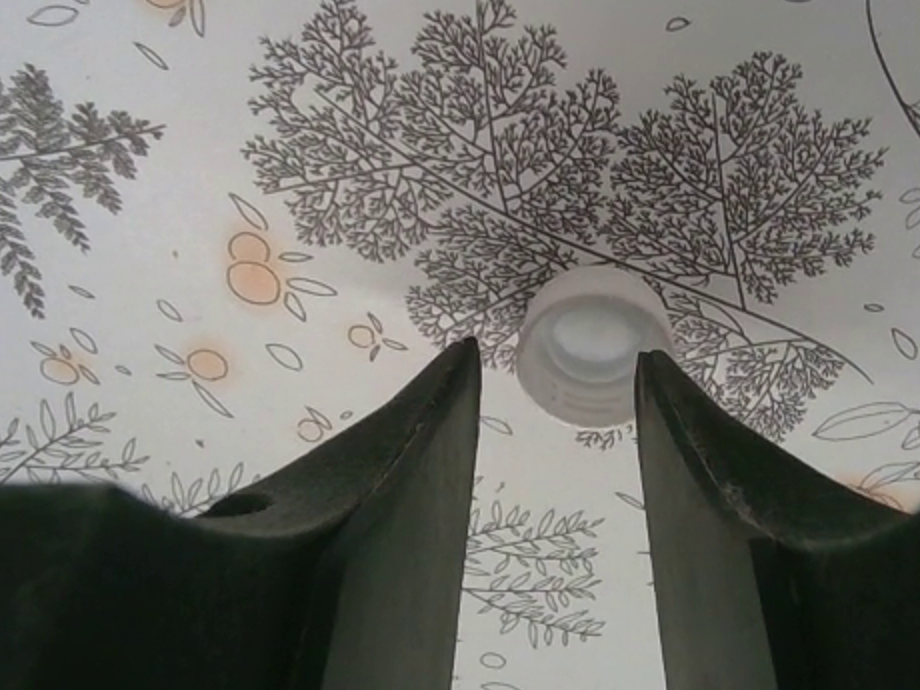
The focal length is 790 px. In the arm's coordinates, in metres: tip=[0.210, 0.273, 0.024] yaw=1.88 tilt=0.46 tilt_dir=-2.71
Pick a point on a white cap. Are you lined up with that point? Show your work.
White cap: pixel (595, 319)
Where the gripper would land: (560, 336)
Offset right in the picture ≈ 0.006 m
Offset up in the picture ≈ 0.003 m
Picture right, in the arm's axes = (cos(yaw), sin(yaw)) = (cos(1.88), sin(1.88)) = (-0.304, 0.953)
Picture up, in the arm's axes = (-sin(yaw), cos(yaw)) = (-0.953, -0.304)
Move = offset right * picture right + offset up * picture up = 0.006 * (-0.304, 0.953) + 0.003 * (-0.953, -0.304) = (-0.005, 0.005) m
Goal = tip + move = (0.210, 0.273) + (-0.005, 0.005) = (0.205, 0.278) m
Length of the move = sqrt((-0.005)^2 + 0.005^2) = 0.007 m
Lined up (within 0.02 m)? 0.007 < 0.02, so yes
